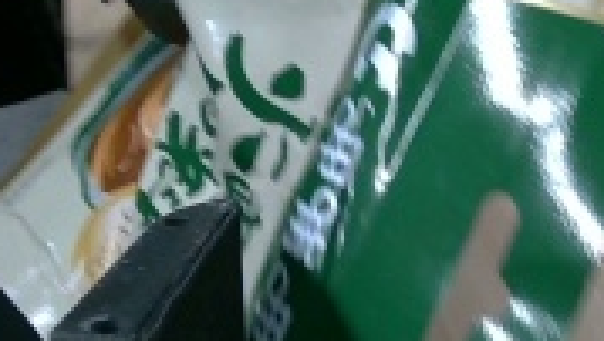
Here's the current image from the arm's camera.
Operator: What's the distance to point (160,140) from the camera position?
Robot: It's 176 millimetres away.
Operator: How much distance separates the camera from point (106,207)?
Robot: Point (106,207) sits about 181 millimetres away.
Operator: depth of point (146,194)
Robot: It's roughly 175 millimetres from the lens.
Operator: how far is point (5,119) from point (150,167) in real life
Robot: roughly 1470 millimetres
